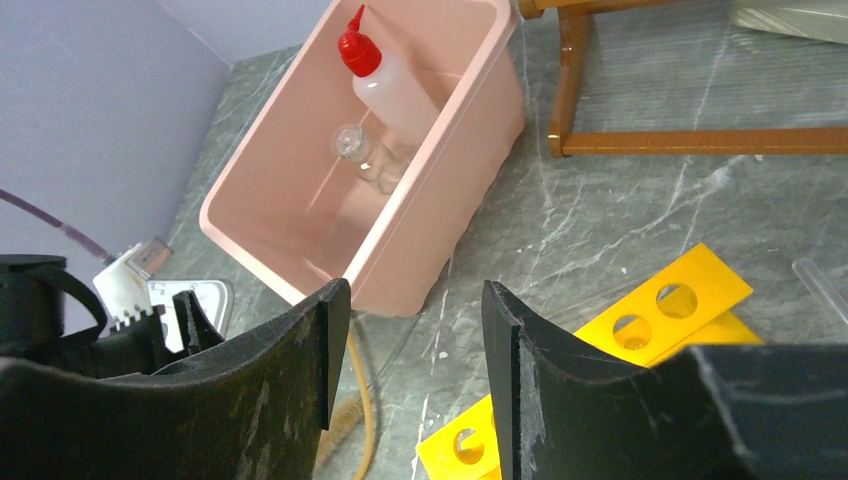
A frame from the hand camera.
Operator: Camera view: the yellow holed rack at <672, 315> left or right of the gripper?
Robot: right
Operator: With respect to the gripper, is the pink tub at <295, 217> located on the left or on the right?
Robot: left
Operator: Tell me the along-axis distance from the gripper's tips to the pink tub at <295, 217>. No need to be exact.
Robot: 10 inches
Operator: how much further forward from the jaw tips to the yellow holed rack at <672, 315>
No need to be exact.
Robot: 2 inches
